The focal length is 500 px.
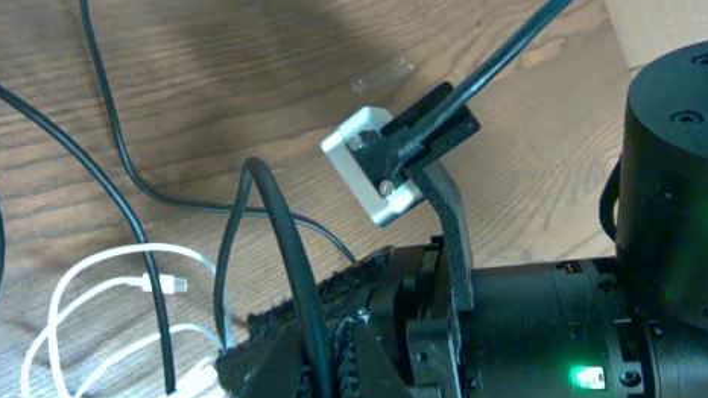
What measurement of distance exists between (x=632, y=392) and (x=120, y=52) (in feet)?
1.076

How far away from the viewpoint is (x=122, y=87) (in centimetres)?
31.3

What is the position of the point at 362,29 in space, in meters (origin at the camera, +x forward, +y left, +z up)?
(0.452, -0.007, 0.157)

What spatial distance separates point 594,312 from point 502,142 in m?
0.408

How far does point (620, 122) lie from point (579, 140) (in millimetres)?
126

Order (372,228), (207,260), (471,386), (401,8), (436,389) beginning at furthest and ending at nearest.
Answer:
(401,8), (372,228), (207,260), (471,386), (436,389)

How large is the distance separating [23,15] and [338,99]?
0.768ft

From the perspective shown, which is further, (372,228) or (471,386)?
(372,228)

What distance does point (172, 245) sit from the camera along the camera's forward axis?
1.049 feet

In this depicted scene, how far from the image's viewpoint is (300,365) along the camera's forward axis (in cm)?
7.6

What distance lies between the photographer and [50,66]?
0.289m

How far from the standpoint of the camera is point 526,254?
21.52 inches

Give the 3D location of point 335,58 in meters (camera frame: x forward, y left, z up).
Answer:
(0.426, 0.017, 0.123)

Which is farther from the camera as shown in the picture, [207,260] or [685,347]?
[207,260]

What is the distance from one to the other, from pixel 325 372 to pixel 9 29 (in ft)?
1.020

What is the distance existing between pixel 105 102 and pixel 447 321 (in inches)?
10.29

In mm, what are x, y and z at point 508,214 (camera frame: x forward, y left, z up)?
(540, -164, -17)

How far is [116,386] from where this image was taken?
0.946ft

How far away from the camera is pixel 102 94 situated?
0.997 ft

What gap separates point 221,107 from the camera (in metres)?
0.354

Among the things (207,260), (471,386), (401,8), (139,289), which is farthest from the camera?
(401,8)

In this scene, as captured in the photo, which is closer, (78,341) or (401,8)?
(78,341)

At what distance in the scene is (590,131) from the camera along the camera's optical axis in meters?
0.674
